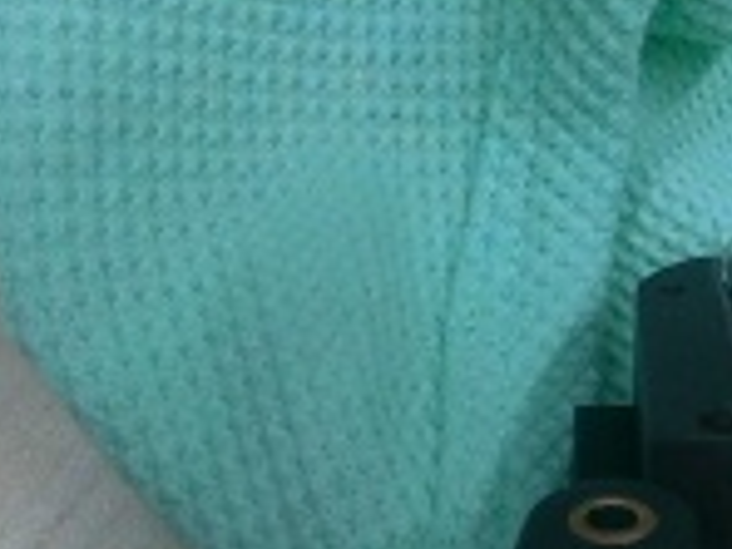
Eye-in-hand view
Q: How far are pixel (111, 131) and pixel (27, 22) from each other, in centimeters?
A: 1.0 centimeters
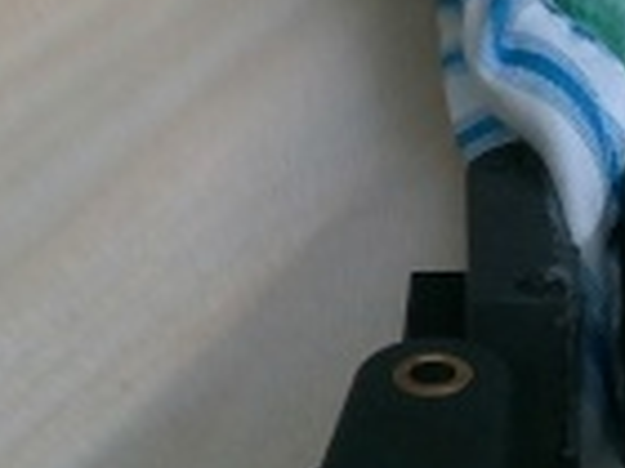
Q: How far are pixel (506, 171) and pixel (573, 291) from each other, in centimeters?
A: 2.1 centimeters
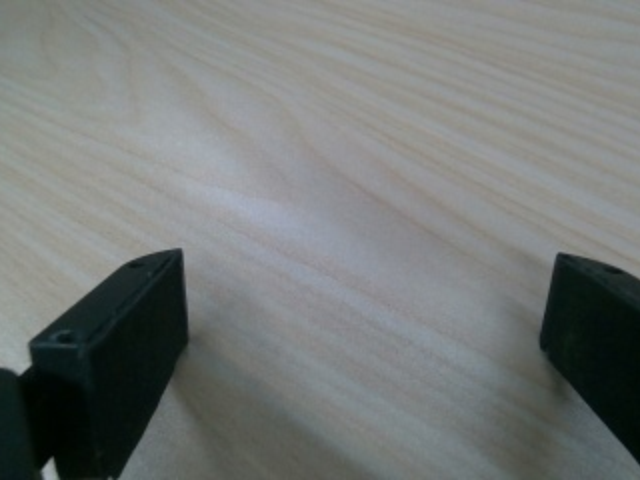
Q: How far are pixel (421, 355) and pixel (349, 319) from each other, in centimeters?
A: 1.8 centimeters
